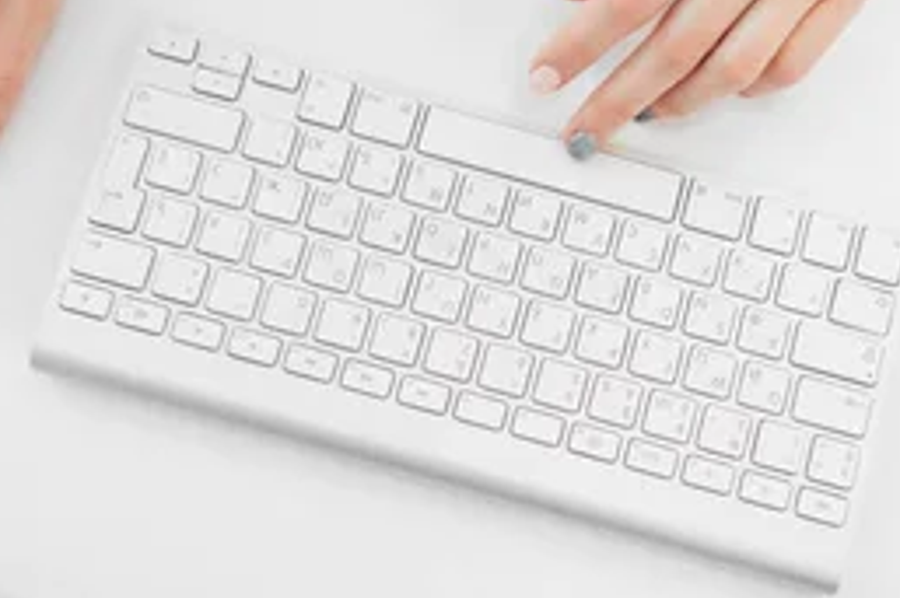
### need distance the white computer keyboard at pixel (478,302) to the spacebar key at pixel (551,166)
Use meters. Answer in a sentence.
The distance from the white computer keyboard at pixel (478,302) to the spacebar key at pixel (551,166) is 0.055 m.

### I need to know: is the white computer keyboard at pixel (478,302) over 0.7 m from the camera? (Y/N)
Y

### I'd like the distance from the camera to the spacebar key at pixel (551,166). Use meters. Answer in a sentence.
Relative to the camera, the spacebar key at pixel (551,166) sits at a depth of 0.927 m.

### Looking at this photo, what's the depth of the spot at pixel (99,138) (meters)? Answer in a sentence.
The camera is separated from the spot at pixel (99,138) by 0.940 m.

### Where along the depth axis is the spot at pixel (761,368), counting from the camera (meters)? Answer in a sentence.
The image puts the spot at pixel (761,368) at a depth of 0.917 m.

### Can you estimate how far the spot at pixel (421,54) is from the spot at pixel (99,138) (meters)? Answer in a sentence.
The estimated distance from the spot at pixel (421,54) to the spot at pixel (99,138) is 0.118 m.

